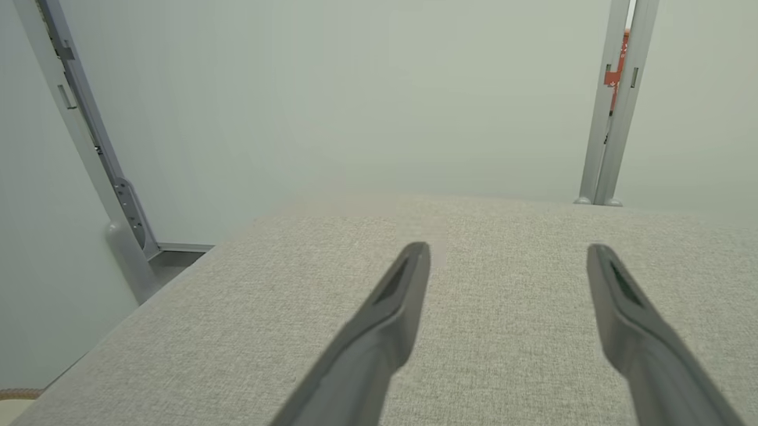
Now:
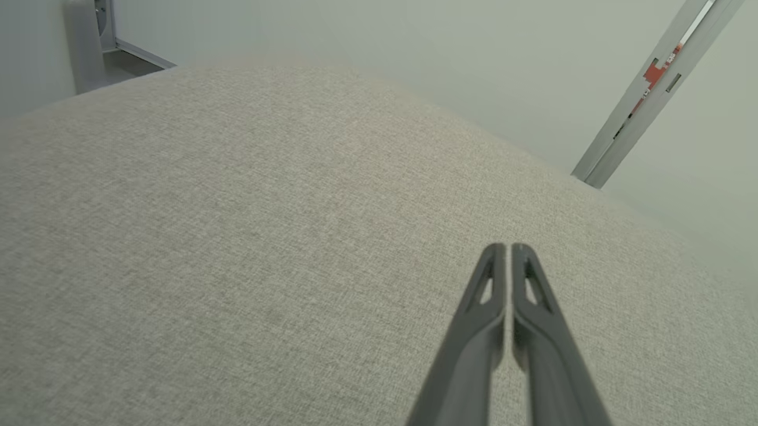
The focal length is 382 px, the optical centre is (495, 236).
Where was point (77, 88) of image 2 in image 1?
[138, 299]
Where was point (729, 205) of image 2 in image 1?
[744, 160]
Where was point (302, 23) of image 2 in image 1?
[298, 168]
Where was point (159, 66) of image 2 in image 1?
[200, 252]
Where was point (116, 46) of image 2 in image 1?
[159, 249]
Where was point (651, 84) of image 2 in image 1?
[615, 86]
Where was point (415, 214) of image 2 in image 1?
[427, 305]
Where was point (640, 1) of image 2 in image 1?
[570, 24]
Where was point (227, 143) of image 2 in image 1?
[255, 307]
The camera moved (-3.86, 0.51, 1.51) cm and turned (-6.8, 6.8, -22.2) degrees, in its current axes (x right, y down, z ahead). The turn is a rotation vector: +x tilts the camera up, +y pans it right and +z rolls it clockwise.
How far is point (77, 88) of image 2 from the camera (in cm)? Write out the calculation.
Match in image 1: (138, 299)
Lens distortion: too large to triangulate
Estimated depth ≈ 54.9 cm
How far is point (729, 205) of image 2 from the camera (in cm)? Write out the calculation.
Match in image 1: (744, 160)
Lens distortion: small
Without the rotation = (744, 160) rotated by (6.8, -6.8, 22.2) degrees = (706, 207)
Disparity in x = 706 − 729 = -23 px
Pixels from centre = 706 − 495 = 211 px
Depth = (focal length × move right − pixels from centre × move ahead) / disparity = (382 × (-3.86) − 211 × 1.51) / (-23) = (-1474.52 − 318.61) / (-23) = -1793.13 / (-23) = 78.0 cm
